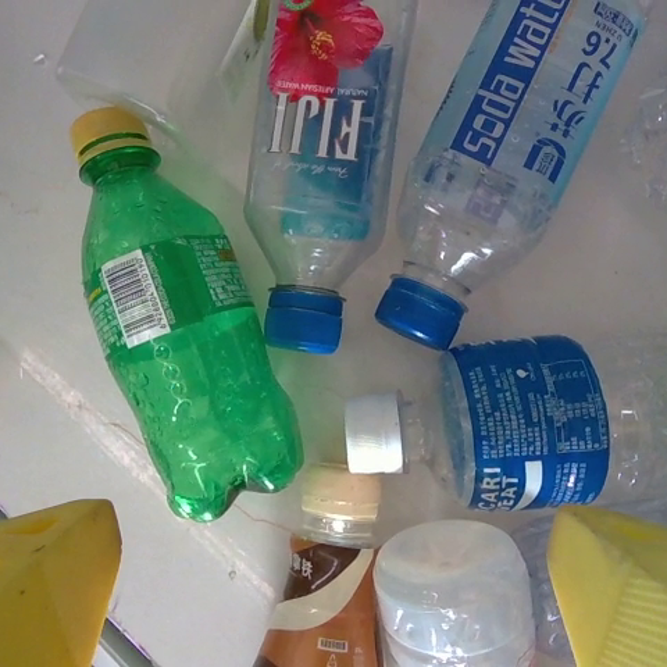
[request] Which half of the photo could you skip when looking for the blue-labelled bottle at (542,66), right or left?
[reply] Left.
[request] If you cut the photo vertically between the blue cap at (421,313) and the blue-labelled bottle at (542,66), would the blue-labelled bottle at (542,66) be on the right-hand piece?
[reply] Yes.
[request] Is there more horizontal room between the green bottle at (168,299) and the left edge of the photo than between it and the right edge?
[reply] No.
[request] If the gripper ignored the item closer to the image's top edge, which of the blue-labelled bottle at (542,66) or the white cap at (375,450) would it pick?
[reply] The white cap.
